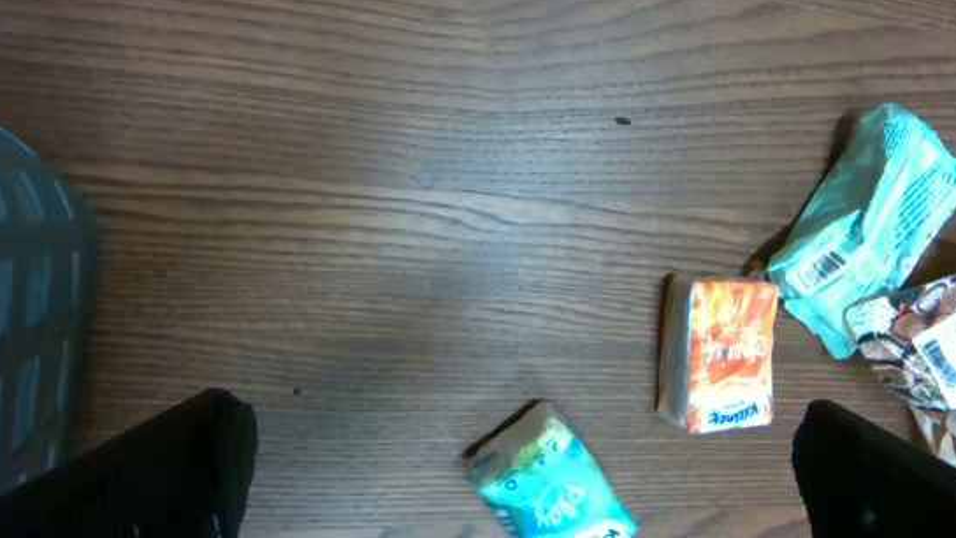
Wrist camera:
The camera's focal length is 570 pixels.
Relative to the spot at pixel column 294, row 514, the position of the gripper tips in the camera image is higher.
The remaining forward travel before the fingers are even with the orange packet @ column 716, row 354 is 151 mm.
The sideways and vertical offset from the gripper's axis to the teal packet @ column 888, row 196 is 190 mm to the right and 44 mm down.
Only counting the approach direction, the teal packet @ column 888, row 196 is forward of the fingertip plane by 199 mm.
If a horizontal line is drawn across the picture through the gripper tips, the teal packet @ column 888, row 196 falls above it.
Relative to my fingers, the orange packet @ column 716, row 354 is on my right.
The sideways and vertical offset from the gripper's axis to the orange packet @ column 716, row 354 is 96 mm to the right and 107 mm down.
